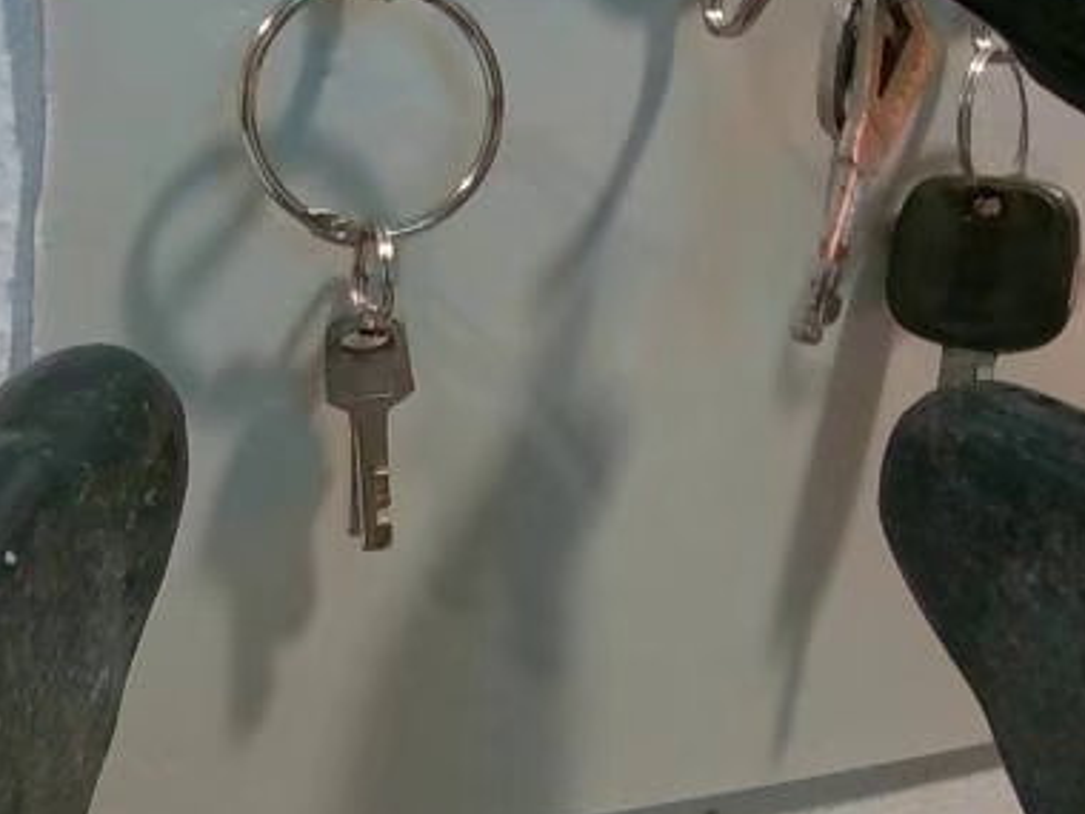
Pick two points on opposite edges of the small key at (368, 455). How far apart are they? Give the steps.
Physical size ≈ 3.7 cm
Edges: (368, 329), (368, 549)
Apparent size = 549 − 329 = 220 px
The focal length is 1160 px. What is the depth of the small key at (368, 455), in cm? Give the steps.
Distance = focal length × physical size / apparent size = 1160 × 3.7 / 220 = 19.5 cm
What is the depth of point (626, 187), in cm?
20.5
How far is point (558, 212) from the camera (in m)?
0.201
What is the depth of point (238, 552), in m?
0.197
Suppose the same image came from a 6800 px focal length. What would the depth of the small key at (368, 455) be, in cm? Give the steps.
Distance = focal length × physical size / apparent size = 6800 × 3.7 / 220 = 114.4 cm
